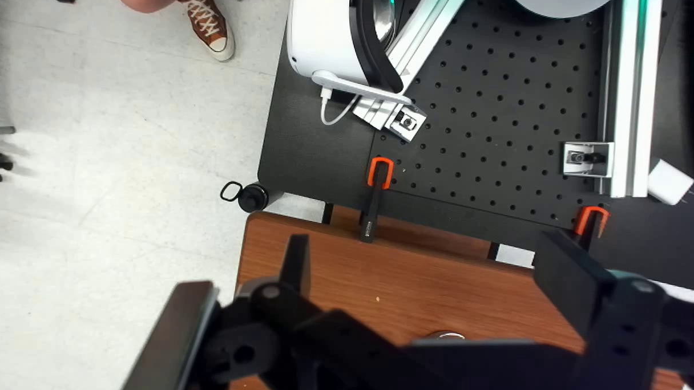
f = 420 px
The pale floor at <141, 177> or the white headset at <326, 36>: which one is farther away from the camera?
pale floor
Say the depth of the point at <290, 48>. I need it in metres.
0.42
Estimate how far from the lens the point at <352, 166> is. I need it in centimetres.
55
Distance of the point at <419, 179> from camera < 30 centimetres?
no
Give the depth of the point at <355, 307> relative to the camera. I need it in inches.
22
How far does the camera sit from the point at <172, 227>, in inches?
53
